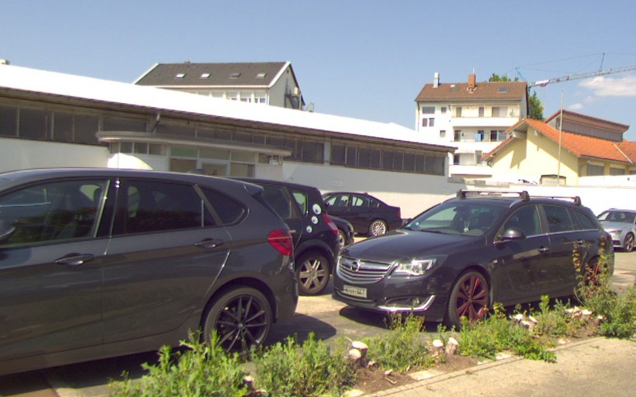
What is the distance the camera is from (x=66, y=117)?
16.9 m

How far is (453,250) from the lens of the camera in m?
6.37

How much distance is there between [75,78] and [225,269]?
16.9m

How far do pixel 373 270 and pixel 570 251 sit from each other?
2.99 meters

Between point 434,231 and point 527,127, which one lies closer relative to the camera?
point 434,231

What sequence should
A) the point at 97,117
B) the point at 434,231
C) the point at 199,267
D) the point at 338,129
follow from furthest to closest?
the point at 338,129
the point at 97,117
the point at 434,231
the point at 199,267

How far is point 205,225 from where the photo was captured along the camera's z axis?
4.92m

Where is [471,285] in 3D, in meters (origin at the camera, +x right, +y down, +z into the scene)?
(1.72, 0.93, 6.40)

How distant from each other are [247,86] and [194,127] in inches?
2366

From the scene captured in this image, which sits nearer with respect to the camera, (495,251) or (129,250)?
(129,250)

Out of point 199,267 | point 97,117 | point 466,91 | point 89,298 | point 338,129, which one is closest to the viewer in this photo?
point 89,298

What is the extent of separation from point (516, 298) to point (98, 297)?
4.73 meters

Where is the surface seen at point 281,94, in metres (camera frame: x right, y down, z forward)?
(-4.79, -13.60, 80.83)

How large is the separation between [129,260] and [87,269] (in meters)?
0.29

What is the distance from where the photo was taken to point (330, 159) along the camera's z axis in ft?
72.2

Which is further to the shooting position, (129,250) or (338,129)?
(338,129)

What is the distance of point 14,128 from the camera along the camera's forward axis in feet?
53.2

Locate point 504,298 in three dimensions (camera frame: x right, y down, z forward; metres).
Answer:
(2.21, 1.14, 6.78)

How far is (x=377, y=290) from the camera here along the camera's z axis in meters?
6.31

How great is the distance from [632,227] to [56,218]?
18852mm

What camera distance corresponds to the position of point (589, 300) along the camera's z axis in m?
6.13

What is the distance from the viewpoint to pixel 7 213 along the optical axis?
4.29 m

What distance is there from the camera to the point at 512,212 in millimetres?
7111
